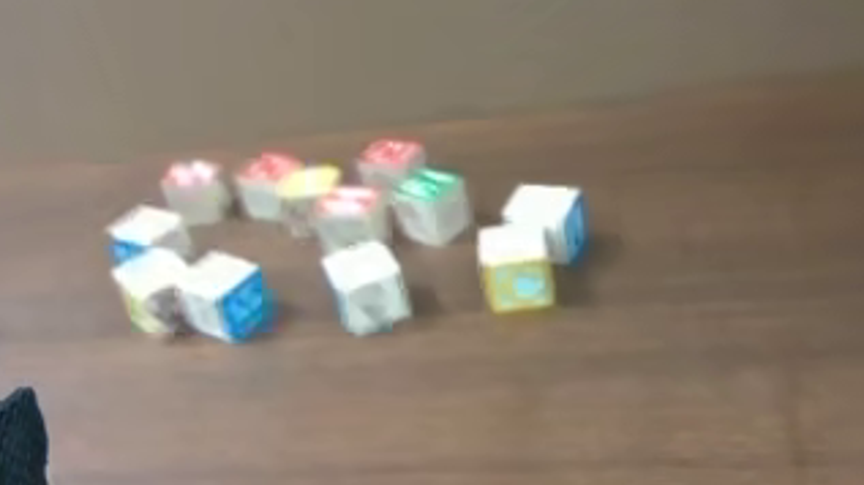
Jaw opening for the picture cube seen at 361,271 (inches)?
approximately 1.3 in
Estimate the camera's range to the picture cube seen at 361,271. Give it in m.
approximately 0.433 m
